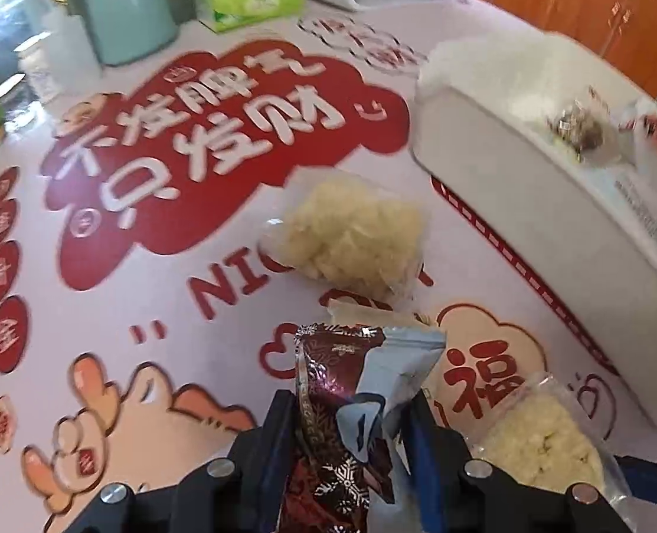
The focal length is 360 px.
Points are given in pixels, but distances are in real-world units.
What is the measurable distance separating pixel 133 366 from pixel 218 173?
148mm

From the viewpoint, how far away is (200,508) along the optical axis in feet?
0.191

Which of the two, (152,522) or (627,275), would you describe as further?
(627,275)

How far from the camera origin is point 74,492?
5.49 inches

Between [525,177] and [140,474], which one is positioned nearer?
[140,474]

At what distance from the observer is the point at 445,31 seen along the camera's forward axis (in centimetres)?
41.5

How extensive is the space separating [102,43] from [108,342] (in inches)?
16.10

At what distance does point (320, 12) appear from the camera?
1.425 ft

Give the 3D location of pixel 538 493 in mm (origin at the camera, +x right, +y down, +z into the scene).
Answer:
(50, 53, 63)

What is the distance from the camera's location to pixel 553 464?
10.4 centimetres

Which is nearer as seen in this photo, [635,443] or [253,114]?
[635,443]

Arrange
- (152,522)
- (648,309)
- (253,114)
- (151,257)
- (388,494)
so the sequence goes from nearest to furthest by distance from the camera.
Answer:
(152,522), (388,494), (648,309), (151,257), (253,114)

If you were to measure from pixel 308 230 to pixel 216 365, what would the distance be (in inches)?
3.43

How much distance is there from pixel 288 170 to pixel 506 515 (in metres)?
0.242

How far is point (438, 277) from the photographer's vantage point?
0.693ft

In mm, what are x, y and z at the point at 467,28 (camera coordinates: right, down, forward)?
(201, -369, 434)

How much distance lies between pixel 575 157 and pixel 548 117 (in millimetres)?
75

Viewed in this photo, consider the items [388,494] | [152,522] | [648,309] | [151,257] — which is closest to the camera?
[152,522]

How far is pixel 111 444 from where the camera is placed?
0.156 m

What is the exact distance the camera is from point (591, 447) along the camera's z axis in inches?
4.07

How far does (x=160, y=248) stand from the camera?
0.221 m

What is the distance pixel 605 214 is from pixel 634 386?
122 mm

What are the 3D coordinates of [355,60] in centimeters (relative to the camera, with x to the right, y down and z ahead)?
(2.7, -22.5, 34.8)
